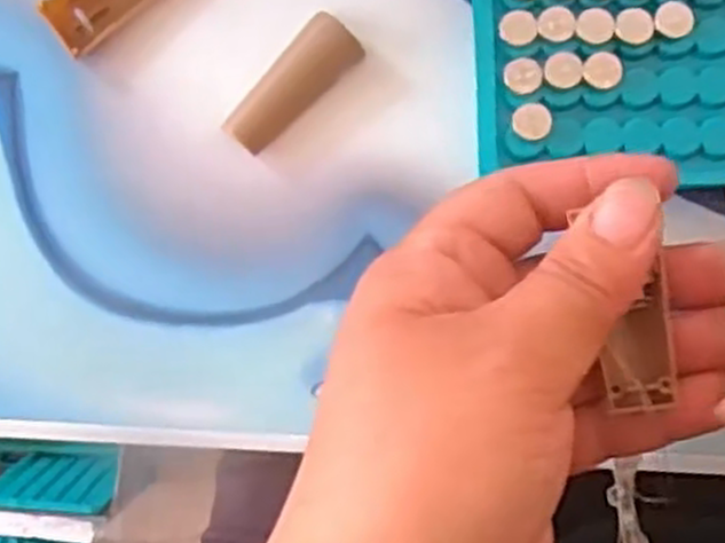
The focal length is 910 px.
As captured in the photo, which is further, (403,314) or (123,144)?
(123,144)

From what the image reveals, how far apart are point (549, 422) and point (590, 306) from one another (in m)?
0.028

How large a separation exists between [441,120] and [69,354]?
0.142m

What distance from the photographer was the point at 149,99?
0.295 m

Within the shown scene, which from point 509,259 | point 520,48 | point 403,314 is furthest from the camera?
point 520,48

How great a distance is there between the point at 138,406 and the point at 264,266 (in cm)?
6.0

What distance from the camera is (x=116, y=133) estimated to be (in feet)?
0.966

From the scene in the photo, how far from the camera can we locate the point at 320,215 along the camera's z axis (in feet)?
0.961

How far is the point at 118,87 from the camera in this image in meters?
0.294

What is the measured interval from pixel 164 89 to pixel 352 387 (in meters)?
0.141

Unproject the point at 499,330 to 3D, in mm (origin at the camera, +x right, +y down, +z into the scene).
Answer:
(29, 12, 198)

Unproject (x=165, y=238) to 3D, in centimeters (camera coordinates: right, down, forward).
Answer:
(-6.4, -1.1, 29.3)

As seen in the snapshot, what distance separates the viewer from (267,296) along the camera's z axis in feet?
0.957

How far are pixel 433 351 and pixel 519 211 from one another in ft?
0.176

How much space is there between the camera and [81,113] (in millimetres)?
294

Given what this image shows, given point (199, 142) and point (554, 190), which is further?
point (199, 142)

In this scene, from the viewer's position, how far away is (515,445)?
0.618ft

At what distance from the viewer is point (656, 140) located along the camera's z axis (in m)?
0.278

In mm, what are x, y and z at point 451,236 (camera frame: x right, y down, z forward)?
(21, -9, 223)

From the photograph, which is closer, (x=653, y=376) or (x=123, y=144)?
(x=653, y=376)

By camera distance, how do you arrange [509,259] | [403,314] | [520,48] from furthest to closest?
[520,48]
[509,259]
[403,314]

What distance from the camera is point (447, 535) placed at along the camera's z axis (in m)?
0.183

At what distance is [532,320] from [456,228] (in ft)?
0.117
